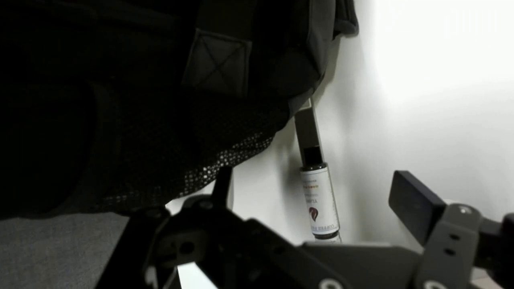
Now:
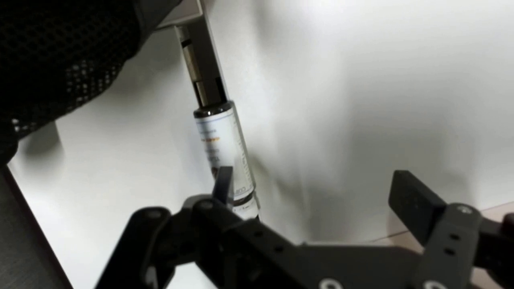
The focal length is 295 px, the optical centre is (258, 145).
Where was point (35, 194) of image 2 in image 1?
hidden
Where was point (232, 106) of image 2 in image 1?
[326, 166]
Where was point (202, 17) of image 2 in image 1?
[310, 108]
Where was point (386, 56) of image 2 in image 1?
[439, 136]
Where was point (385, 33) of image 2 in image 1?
[437, 121]
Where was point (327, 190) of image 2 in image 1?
[398, 234]
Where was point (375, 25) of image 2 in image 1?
[429, 116]
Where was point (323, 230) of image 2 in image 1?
hidden
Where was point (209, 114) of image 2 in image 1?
[311, 169]
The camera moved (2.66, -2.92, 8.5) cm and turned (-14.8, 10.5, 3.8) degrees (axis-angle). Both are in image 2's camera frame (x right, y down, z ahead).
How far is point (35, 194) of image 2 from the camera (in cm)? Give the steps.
Same point in image 1: hidden, so can't triangulate
Estimated depth ≈ 22.4 cm
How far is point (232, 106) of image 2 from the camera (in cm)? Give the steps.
Same point in image 1: (326, 166)
Lens distortion: small
With the camera's turn undone = (326, 166) rotated by (14.8, -10.5, -3.8) degrees = (270, 87)
Disparity in x = 270 − 232 = 38 px
Pixels from centre = 270 − 258 = 12 px
Depth = (focal length × move right − pixels from centre × move ahead) ÷ disparity = (295 × 2.66 − 12 × 8.5) ÷ 38 = (784.7 − 102) ÷ 38 = 682.7 ÷ 38 = 18.0 cm
